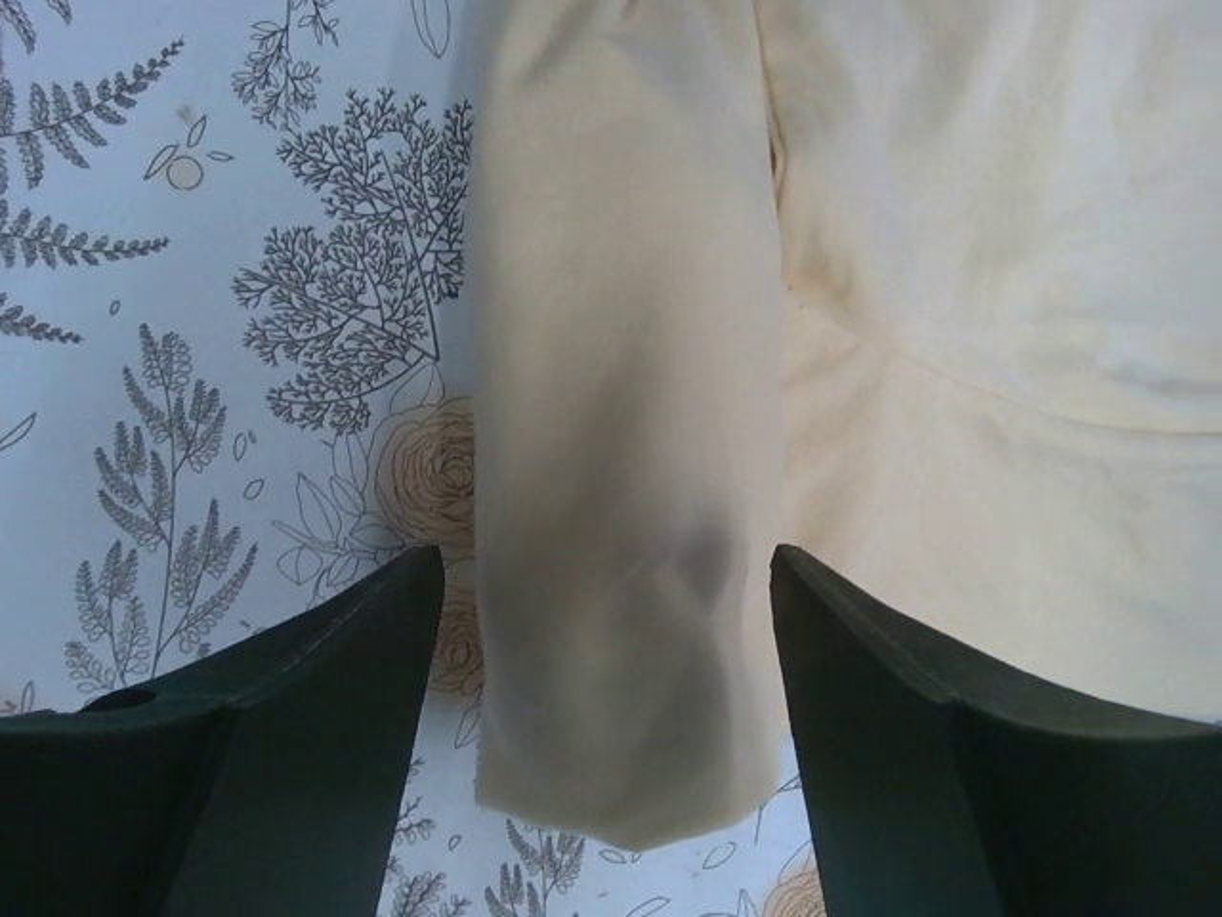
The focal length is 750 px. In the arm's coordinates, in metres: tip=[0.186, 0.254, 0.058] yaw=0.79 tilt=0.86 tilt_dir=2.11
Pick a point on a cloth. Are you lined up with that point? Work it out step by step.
Cloth: at (986, 186)
Spot straight below the gripper: (604, 563)
Gap right in the picture ~ 0.117 m
Gap up in the picture ~ 0.094 m
Picture right, in the arm's axes = (cos(yaw), sin(yaw)) = (cos(0.79), sin(0.79)) = (0.704, 0.710)
Picture up, in the arm's axes = (-sin(yaw), cos(yaw)) = (-0.710, 0.704)
Move = gap right * picture right + gap up * picture up = 0.117 * (0.704, 0.710) + 0.094 * (-0.710, 0.704) = (0.016, 0.149) m
New position = tip + move = (0.186, 0.254) + (0.016, 0.149) = (0.202, 0.403) m
Length of the move = sqrt(0.016**2 + 0.149**2) = 0.150 m
Lined up (within 0.02 m)? 0.150 >= 0.02, so no
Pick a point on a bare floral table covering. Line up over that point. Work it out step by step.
Bare floral table covering: at (235, 409)
Spot straight below the gripper: (604, 563)
Gap right in the picture ~ -0.075 m
Gap up in the picture ~ 0.031 m
Picture right, in the arm's axes = (cos(yaw), sin(yaw)) = (cos(0.79), sin(0.79)) = (0.704, 0.710)
Picture up, in the arm's axes = (-sin(yaw), cos(yaw)) = (-0.710, 0.704)
Move = gap right * picture right + gap up * picture up = -0.075 * (0.704, 0.710) + 0.031 * (-0.710, 0.704) = (-0.075, -0.031) m
New position = tip + move = (0.186, 0.254) + (-0.075, -0.031) = (0.111, 0.223) m
Length of the move = sqrt((-0.075)**2 + (-0.031)**2) = 0.081 m
Lined up already (within 0.02 m)? 0.081 >= 0.02, so no
